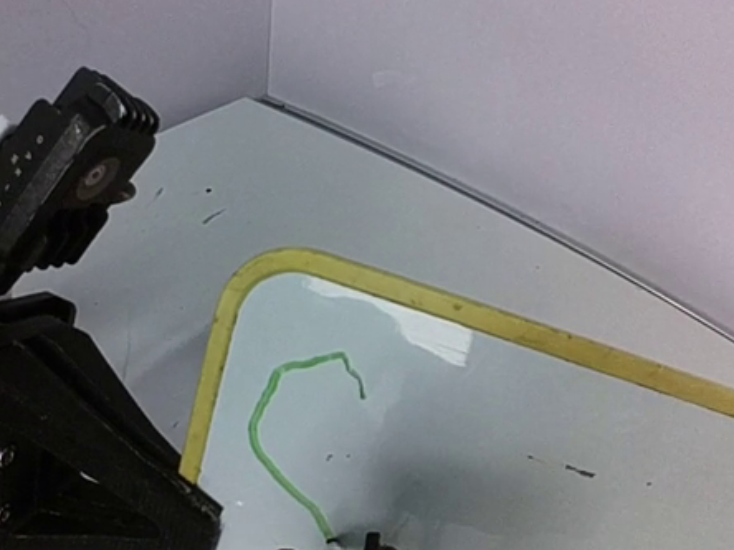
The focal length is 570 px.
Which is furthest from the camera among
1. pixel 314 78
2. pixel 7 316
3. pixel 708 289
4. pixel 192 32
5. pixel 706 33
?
pixel 314 78

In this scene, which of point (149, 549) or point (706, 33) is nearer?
point (149, 549)

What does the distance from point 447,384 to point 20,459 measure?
0.392 ft

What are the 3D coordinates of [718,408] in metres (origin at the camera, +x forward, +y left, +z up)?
(0.119, -0.087, -0.032)

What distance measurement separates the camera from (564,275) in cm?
46.2

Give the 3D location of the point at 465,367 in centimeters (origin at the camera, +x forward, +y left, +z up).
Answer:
(13.4, -2.4, -2.2)

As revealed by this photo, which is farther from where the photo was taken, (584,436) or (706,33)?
(706,33)

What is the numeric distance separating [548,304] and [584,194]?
0.457ft

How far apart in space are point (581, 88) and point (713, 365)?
0.849 ft

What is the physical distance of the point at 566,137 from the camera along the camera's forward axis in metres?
0.490

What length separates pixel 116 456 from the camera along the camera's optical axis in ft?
0.436

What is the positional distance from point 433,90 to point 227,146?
21.5 cm

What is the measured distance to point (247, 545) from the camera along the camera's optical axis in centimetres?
14.2

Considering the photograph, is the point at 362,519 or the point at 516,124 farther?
the point at 516,124

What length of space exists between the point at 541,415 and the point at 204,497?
9.2 cm

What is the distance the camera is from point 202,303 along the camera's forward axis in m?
0.382

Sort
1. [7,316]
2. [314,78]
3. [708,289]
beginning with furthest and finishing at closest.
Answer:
1. [314,78]
2. [708,289]
3. [7,316]

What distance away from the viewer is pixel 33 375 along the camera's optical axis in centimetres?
13.3

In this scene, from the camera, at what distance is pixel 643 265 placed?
0.497 meters

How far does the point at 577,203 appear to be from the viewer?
0.514 m

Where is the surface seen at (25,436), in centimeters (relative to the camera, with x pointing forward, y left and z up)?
(13.3, 9.4, -4.5)

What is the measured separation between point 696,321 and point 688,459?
0.383m

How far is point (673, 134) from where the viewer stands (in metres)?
0.425
